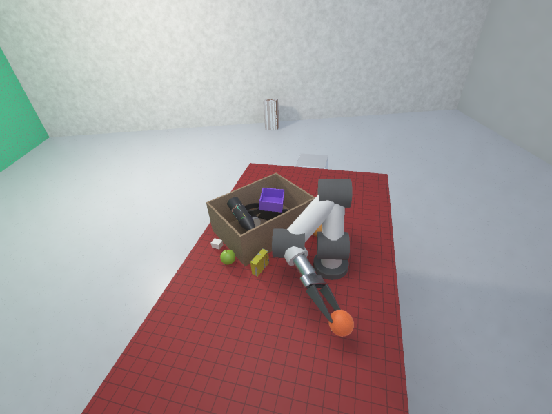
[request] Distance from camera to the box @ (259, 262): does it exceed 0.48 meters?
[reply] Yes.
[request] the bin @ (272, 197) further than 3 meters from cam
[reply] No.
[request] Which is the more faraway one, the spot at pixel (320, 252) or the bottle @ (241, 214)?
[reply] The bottle @ (241, 214).
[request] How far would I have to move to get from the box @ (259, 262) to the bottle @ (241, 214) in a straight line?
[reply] 0.24 meters.
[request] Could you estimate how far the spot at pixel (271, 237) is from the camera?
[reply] 1.25 meters.
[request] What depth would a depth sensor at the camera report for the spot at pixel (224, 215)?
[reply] 1.42 meters.
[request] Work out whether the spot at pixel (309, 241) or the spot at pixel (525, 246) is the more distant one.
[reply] The spot at pixel (525, 246).
